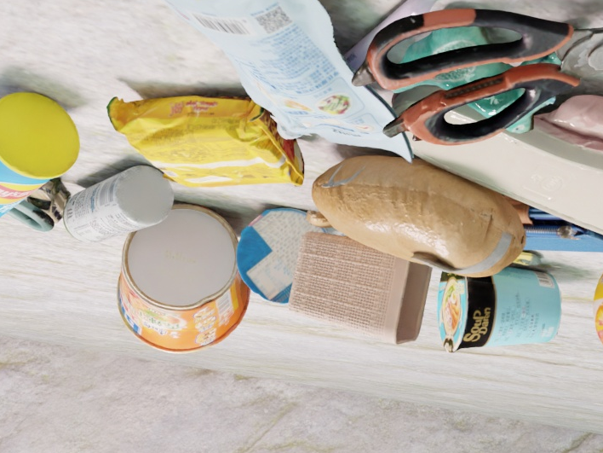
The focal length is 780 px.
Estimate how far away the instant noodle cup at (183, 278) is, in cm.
85.4
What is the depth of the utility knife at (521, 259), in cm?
83.8
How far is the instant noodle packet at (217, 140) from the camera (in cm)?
60.3
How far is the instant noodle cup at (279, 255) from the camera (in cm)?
84.4
